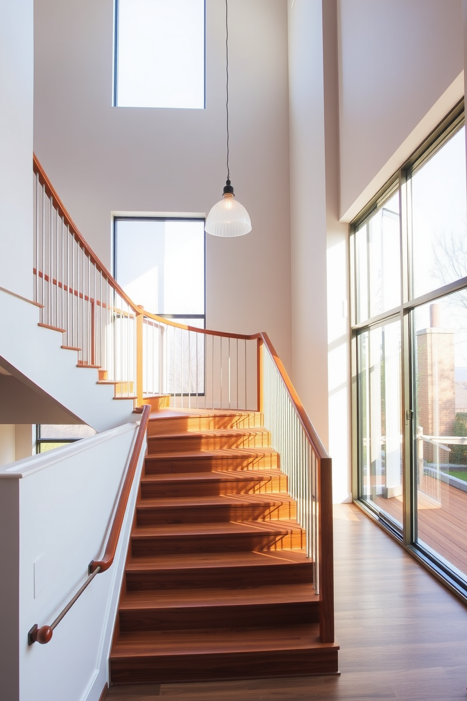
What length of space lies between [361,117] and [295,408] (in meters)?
2.98

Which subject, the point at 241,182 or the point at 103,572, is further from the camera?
the point at 241,182

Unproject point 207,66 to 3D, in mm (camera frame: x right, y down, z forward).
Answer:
(-385, -4193, 6693)

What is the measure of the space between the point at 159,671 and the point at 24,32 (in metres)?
4.43

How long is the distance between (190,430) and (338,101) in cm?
396

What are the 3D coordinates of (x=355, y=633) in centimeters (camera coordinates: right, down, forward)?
(71, 166, 266)

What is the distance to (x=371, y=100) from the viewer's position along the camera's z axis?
4.13 m

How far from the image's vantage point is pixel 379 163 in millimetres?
3953

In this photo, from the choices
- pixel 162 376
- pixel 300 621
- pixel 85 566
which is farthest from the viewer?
pixel 162 376

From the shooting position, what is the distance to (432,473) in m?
3.41

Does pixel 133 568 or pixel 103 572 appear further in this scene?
pixel 133 568

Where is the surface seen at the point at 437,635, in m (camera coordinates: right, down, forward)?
(1.17, 1.63, 2.60)

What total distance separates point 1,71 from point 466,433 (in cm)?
396

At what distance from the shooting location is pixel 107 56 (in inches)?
259

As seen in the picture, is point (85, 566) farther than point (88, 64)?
No

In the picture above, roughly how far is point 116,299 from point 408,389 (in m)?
4.12

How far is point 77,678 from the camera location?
195cm

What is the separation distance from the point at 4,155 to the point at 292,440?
9.46 feet

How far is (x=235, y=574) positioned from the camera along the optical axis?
291 cm

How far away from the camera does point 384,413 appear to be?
4355 millimetres

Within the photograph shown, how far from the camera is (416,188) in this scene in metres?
3.72

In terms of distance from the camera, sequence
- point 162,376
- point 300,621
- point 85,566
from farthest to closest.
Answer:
point 162,376
point 300,621
point 85,566

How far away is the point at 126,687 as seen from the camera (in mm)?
2331
